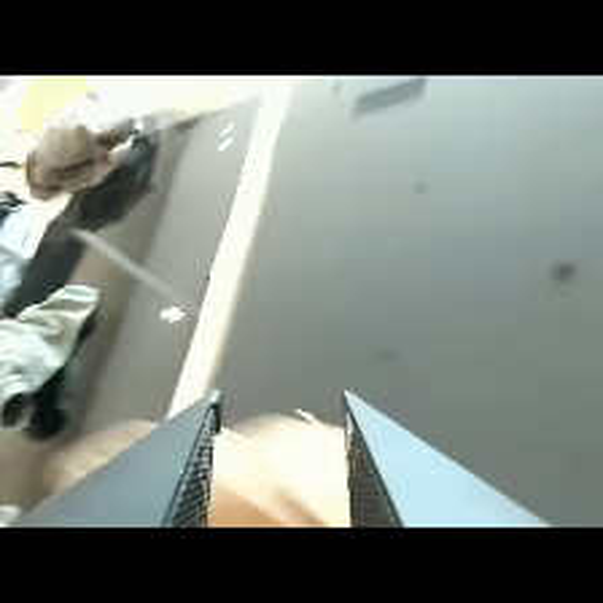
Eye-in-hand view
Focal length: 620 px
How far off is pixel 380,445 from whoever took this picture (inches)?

About 5.1 inches.

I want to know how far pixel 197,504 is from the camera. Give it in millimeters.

About 141 millimeters.

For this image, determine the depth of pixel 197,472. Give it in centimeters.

About 13.8 centimeters.

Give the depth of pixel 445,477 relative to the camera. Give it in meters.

About 0.116 meters.

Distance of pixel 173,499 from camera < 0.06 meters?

No.

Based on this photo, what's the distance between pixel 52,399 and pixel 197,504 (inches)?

About 31.9 inches.

